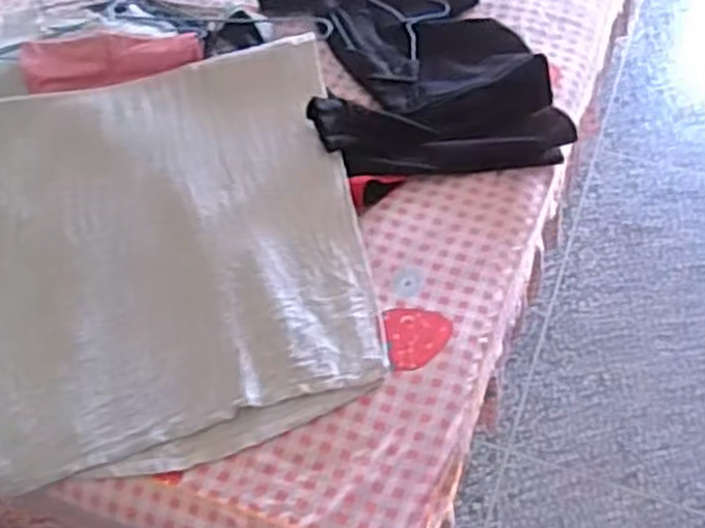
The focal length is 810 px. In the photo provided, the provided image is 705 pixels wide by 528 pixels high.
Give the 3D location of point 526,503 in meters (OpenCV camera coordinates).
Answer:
(0.338, 0.465, 1.542)

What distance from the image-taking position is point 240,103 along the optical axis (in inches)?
54.55

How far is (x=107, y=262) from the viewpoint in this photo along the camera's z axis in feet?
4.093

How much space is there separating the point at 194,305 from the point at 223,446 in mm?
222

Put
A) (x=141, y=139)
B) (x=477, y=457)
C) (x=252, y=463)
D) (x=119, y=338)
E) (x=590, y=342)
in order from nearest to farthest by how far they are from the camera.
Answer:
(x=252, y=463)
(x=119, y=338)
(x=141, y=139)
(x=477, y=457)
(x=590, y=342)

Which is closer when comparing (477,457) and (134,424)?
(134,424)

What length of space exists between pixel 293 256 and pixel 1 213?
0.481 meters

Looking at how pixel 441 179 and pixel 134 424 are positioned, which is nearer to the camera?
pixel 134 424

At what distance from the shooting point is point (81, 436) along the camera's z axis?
3.671 feet

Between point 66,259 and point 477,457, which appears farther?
point 477,457

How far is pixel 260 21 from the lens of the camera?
156.1cm

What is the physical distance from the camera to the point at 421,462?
105.8 cm

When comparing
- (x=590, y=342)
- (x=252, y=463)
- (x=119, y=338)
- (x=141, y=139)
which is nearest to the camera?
(x=252, y=463)

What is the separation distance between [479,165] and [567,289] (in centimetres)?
59.1

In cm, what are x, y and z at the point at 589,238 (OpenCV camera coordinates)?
(56.7, -6.0, 195.5)

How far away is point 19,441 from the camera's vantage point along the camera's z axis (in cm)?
112.8

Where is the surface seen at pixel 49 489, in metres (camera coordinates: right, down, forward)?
(-0.425, 0.316, 1.113)

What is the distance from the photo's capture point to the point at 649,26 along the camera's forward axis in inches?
97.72

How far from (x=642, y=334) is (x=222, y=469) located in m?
1.071

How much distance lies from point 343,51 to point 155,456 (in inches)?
33.36

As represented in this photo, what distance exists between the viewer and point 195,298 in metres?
1.204

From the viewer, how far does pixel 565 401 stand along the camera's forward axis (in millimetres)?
1674

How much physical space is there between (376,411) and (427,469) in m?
0.115
